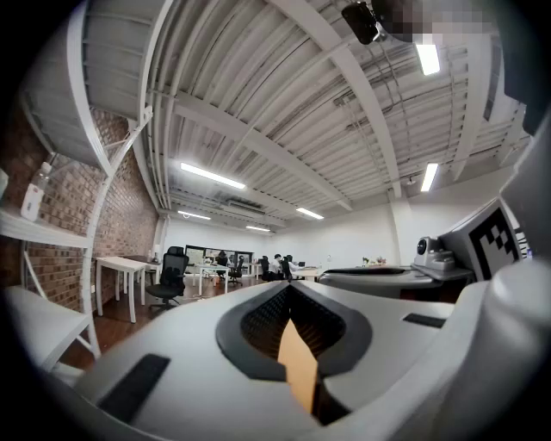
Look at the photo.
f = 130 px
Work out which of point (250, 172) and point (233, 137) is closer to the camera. Point (233, 137).
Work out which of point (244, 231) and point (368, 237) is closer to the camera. Point (368, 237).
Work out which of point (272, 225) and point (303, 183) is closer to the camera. Point (303, 183).
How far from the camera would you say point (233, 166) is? 8.3 ft.
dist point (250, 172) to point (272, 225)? 9.3 ft.
